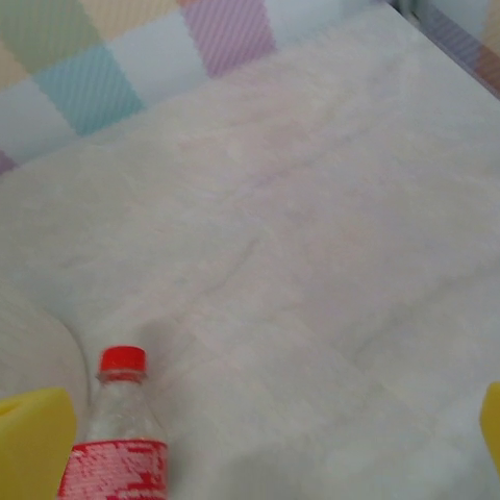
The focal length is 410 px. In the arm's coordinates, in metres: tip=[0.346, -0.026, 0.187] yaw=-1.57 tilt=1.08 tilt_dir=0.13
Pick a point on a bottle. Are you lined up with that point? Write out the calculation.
Bottle: at (120, 463)
Spot straight below the gripper: (345, 483)
Gap right in the image ≈ -0.114 m
Gap up in the image ≈ 0.007 m
Image right, in the arm's axes = (cos(yaw), sin(yaw)) = (cos(-1.57), sin(-1.57)) = (0.001, -1.000)
Image up, in the arm's axes = (-sin(yaw), cos(yaw)) = (1.000, 0.001)
Move = gap right · image right + gap up · image up = -0.114 · (0.001, -1.000) + 0.007 · (1.000, 0.001) = (0.007, 0.114) m
Goal = tip + move = (0.346, -0.026) + (0.007, 0.114) = (0.353, 0.088) m
Length of the move = √(0.007² + 0.114²) = 0.114 m
Lined up (within 0.02 m)? 0.114 ≥ 0.02, so no
